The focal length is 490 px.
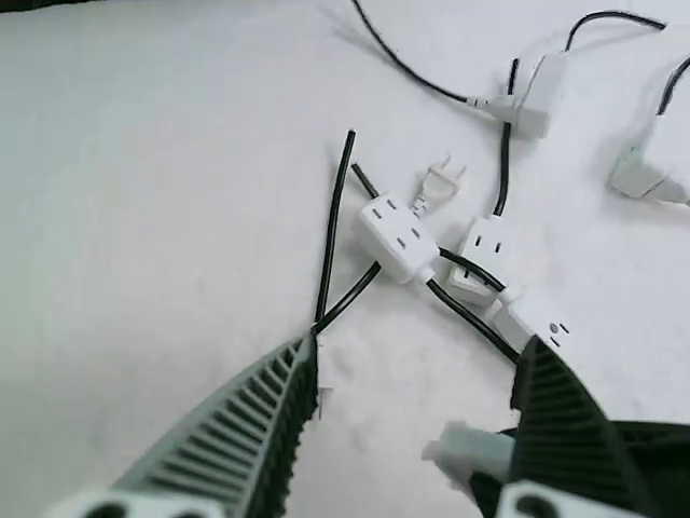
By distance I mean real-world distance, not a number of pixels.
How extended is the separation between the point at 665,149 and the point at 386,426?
8.65 inches

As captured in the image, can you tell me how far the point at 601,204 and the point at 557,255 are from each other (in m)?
0.041

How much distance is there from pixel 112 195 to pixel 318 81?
0.445 feet

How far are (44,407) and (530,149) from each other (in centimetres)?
29.4

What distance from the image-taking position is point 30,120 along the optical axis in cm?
28.8

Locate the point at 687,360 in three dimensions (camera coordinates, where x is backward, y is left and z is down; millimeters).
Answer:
(-255, -184, 56)

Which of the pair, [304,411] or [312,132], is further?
[312,132]

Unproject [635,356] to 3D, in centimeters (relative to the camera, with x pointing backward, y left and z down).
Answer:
(-25.5, -15.7, 5.4)

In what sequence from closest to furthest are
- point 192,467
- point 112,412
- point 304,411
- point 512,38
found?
point 192,467
point 304,411
point 112,412
point 512,38

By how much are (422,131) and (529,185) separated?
6.8 centimetres

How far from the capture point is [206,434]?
9.3 cm

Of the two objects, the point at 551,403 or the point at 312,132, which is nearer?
the point at 551,403

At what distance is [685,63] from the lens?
0.988ft

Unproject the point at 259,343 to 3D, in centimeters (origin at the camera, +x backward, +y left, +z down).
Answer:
(-25.2, 3.8, 4.7)

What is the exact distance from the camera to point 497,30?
1.013 ft

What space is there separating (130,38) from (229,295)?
17.6cm

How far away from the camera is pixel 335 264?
0.264 m

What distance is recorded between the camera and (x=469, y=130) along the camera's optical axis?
0.940 ft

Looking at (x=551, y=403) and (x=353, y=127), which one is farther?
(x=353, y=127)

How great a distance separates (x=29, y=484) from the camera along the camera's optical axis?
23.3 centimetres

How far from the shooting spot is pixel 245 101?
11.42 inches

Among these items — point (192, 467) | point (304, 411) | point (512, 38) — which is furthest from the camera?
point (512, 38)

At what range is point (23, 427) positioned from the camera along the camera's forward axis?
0.241 metres
